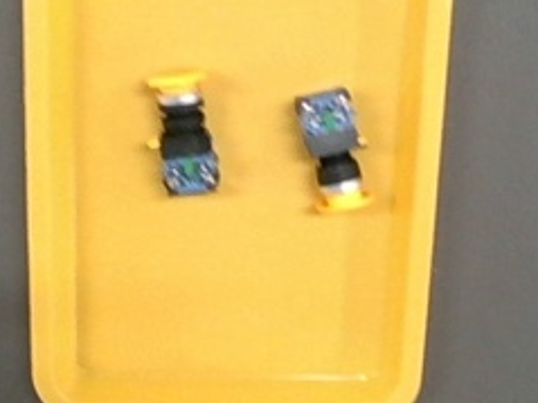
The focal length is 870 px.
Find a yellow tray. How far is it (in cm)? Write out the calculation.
Position in the image: (235, 307)
Opposite edges: (27, 170), (437, 175)
Size in the image = sqrt((437 - 27)**2 + (175 - 170)**2) = 410 px
Actual size ~ 26.5 cm
Depth = focal length * actual size / size in the image = 870 * 26.5 / 410 = 56.2 cm
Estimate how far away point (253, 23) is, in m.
0.570
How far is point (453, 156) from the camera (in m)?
0.597
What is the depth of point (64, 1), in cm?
55.3
